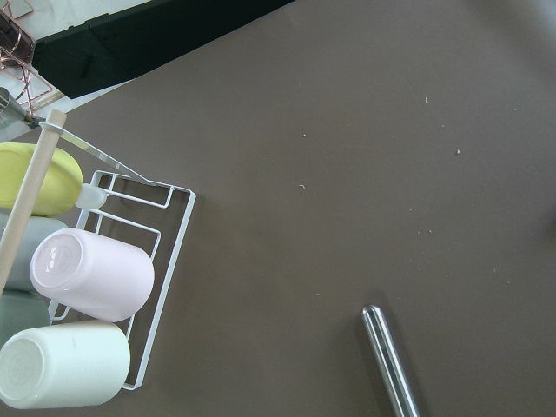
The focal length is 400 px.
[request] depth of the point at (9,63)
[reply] 65.7 cm
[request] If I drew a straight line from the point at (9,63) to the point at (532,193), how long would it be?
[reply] 77.8 cm
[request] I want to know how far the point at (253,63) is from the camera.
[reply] 51.5 cm
